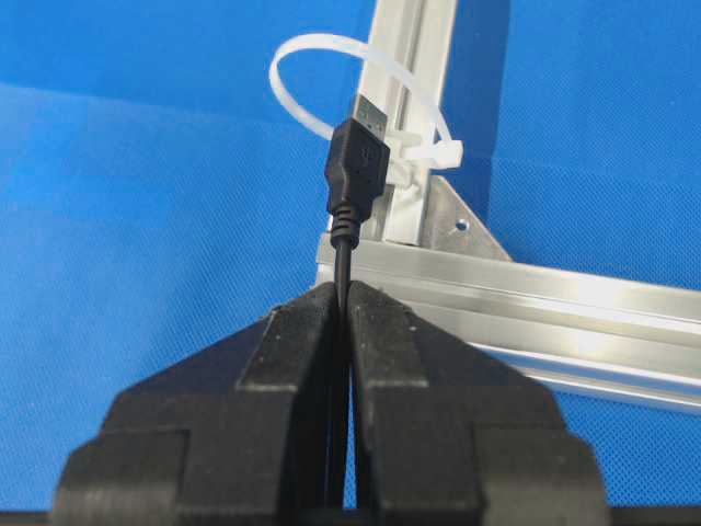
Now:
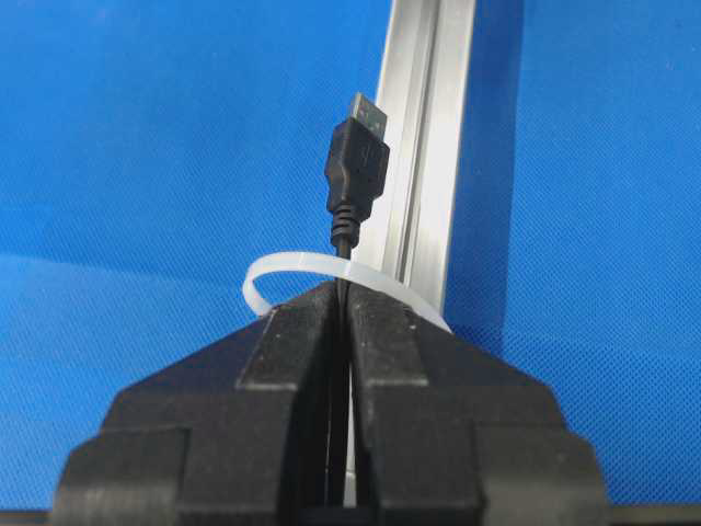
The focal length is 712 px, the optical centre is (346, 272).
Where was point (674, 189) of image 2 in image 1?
[649, 49]
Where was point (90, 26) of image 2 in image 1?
out of view
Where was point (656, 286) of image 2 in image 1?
[629, 125]
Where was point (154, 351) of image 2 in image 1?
[193, 169]
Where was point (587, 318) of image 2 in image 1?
[567, 149]
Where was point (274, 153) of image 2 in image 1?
[297, 17]
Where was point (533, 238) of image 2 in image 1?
[523, 86]
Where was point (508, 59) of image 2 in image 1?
out of view
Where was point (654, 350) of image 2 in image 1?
[624, 174]
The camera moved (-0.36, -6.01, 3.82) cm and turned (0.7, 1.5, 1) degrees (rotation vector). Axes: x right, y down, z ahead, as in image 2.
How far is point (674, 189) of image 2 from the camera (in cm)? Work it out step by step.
In image 1: (649, 49)
Lens distortion: small
Without the rotation = (649, 49) rotated by (-0.7, -1.5, -1) degrees = (622, 56)
Parallax in y = 56 - 189 = -133 px
Pixels from centre = 56 - 272 = -216 px
Depth = (focal length * move down - pixels from centre * move ahead) / parallax = (712 * (-6.01) - (-216) * 3.82) / (-133) = (-4279.12 - (-825.12)) / (-133) = -3454 / (-133) = 26.0 cm
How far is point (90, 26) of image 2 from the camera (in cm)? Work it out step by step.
In image 1: out of view, so can't triangulate
Estimated depth ~ 29.2 cm
